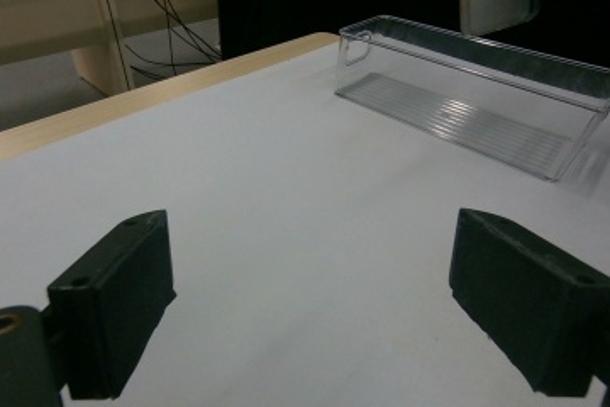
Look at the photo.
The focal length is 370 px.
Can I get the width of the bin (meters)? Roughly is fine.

0.11 metres

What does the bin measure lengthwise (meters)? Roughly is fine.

0.25 metres

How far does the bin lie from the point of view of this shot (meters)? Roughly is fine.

0.36 metres

